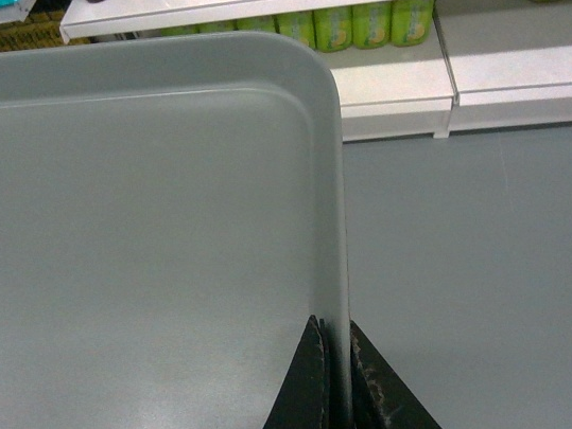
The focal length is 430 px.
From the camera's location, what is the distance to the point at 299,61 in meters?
0.132

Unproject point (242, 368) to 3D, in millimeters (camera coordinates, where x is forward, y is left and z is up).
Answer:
(99, 10, -37)

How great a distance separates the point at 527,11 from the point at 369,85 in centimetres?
49.3

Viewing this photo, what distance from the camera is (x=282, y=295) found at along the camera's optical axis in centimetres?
10.9

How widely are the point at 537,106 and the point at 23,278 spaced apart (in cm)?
118.2

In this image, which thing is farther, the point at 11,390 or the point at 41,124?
the point at 41,124

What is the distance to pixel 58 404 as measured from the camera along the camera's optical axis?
0.330ft

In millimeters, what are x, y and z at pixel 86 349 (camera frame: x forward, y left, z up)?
(107, 51, -35)

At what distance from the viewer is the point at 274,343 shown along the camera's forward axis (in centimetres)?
10.2

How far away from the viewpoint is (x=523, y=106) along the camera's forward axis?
1.038m

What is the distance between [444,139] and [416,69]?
20.7cm

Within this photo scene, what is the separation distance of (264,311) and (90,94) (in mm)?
102

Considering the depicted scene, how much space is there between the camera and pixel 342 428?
0.268ft

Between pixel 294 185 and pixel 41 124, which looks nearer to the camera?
pixel 294 185

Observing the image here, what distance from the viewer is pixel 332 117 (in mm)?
116

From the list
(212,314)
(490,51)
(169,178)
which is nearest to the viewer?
(212,314)

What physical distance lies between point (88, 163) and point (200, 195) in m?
0.041

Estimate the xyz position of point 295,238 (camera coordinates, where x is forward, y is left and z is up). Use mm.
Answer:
(119, -3, -7)

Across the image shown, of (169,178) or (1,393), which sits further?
(169,178)

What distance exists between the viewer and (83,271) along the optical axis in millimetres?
120

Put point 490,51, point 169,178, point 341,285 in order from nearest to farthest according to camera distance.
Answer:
point 341,285, point 169,178, point 490,51

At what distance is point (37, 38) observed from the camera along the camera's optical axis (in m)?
1.310

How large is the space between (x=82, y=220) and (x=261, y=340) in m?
0.069
